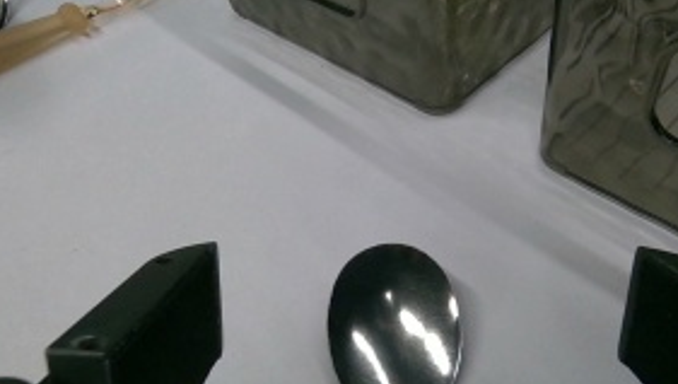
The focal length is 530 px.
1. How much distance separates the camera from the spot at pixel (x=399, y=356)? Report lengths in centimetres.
Its depth is about 13.3 centimetres.
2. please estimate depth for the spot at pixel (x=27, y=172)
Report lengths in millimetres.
The camera is 234 millimetres from the spot at pixel (x=27, y=172).
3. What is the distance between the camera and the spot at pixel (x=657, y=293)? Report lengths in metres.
Roughly 0.081 metres.
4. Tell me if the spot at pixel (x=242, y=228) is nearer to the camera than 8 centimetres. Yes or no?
No.
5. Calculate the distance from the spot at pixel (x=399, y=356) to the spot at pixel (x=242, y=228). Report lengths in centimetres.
7.8 centimetres
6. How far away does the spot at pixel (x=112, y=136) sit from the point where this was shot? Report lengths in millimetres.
Close to 238 millimetres.
